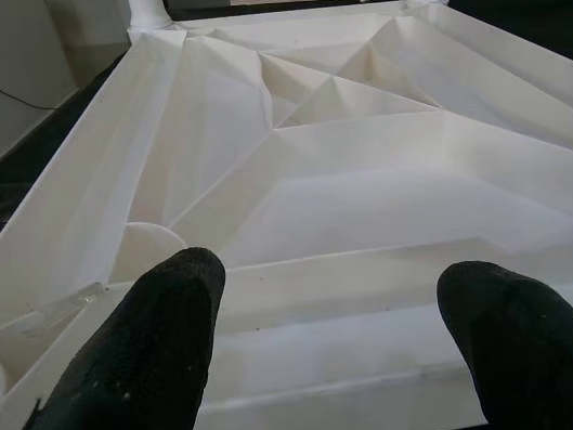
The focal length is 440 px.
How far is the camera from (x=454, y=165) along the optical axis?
9.22 inches

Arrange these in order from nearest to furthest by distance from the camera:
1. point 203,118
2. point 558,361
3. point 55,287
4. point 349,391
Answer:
1. point 558,361
2. point 349,391
3. point 55,287
4. point 203,118

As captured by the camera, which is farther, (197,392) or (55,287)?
(55,287)

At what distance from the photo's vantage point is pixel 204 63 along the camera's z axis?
1.359ft

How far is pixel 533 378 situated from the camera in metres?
0.07

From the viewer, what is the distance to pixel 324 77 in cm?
31.9

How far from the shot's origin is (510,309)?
0.07m

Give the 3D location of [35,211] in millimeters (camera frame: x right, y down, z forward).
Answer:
(-103, -1, 186)

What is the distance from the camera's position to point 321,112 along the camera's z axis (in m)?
0.28

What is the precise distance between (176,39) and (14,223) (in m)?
0.33

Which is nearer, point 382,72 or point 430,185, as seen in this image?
point 430,185

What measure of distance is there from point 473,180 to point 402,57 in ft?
0.72

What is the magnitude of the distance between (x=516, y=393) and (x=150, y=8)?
475 mm

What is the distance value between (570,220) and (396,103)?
11.7cm

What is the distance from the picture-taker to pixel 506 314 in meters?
0.07

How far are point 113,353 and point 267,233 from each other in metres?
0.14

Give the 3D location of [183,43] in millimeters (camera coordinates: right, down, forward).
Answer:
(-100, -167, 433)

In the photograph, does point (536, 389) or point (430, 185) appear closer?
point (536, 389)

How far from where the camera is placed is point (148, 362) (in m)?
0.07

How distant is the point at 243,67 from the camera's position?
387mm

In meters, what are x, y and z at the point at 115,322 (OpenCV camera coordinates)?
(-0.027, 0.017, 0.072)

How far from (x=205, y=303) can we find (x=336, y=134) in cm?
15.9

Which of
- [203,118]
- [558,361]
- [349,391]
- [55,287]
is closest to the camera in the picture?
[558,361]
